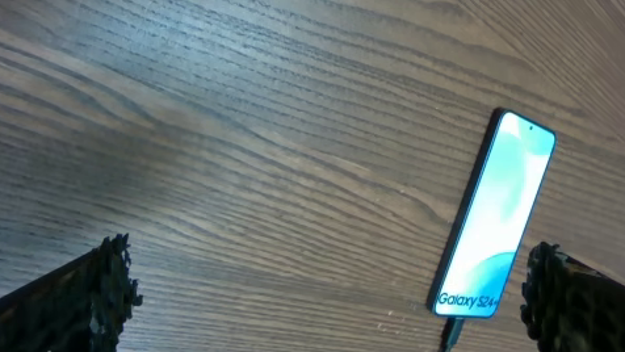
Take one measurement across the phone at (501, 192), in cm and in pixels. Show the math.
Physical size ≈ 15.5 cm
Endpoints: (457, 317), (527, 120)
Apparent size = √((527 - 457)² + (317 - 120)²) = 209 px
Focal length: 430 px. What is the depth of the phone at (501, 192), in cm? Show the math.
Depth = focal length · physical size / apparent size = 430 · 15.5 / 209 = 31.9 cm
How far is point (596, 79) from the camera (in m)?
0.372
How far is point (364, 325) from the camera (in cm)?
27.9
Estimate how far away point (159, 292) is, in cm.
20.5
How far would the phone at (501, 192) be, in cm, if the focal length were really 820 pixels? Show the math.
Depth = focal length · physical size / apparent size = 820 · 15.5 / 209 = 60.8 cm
